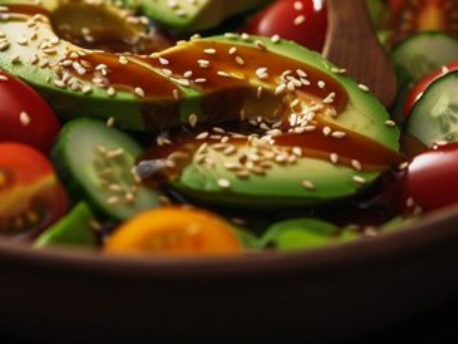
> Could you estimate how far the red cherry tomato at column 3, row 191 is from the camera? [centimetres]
about 43.8 centimetres
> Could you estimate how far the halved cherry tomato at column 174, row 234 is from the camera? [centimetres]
about 42.0 centimetres
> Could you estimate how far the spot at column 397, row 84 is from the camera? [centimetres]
about 51.8 centimetres
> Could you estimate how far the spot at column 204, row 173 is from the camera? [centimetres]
about 44.8 centimetres
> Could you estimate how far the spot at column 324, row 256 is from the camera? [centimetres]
about 39.1 centimetres
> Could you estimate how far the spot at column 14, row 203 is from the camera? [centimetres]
about 43.8 centimetres
